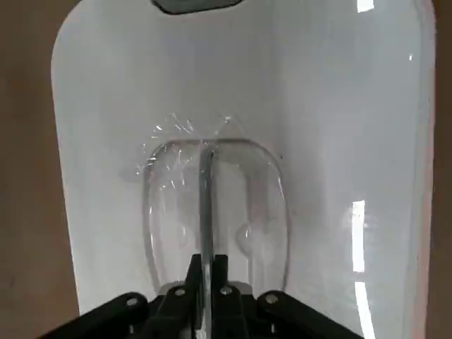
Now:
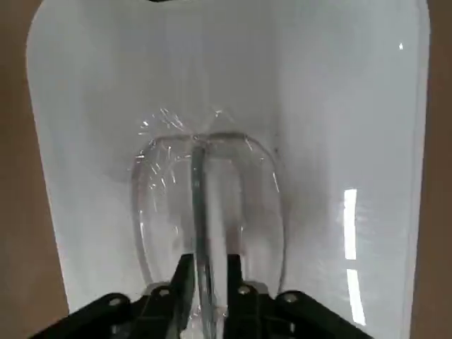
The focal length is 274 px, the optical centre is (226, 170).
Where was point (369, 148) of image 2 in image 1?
[373, 156]
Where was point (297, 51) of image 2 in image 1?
[304, 61]
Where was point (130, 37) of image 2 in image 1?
[147, 48]
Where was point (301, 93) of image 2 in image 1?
[306, 102]
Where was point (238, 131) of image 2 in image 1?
[245, 137]
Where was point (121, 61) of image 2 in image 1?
[138, 70]
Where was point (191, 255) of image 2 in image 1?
[200, 255]
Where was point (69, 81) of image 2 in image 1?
[89, 88]
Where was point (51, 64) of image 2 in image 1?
[74, 72]
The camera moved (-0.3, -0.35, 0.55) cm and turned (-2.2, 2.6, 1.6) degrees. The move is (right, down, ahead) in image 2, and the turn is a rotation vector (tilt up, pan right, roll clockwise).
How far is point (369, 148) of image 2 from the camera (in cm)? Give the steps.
In image 1: (373, 156)
Lens distortion: small
Without the rotation = (373, 156) rotated by (2.2, -2.6, -1.6) degrees = (357, 142)
Shift in x = 357 - 369 = -12 px
Pixels from centre = 357 - 226 = 131 px
Depth = (focal length × move right - pixels from centre × move ahead) / shift = (274 × (-0.3) - 131 × 0.55) / (-12) = (-82.2 - 72.05) / (-12) = -154.25 / (-12) = 12.9 cm
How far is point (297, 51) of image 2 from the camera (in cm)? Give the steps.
In image 1: (304, 61)
Lens distortion: small
Without the rotation = (304, 61) rotated by (2.2, -2.6, -1.6) degrees = (289, 48)
Shift in x = 289 - 297 = -8 px, too small to triangulate
Depth by eye ≈ 13.3 cm
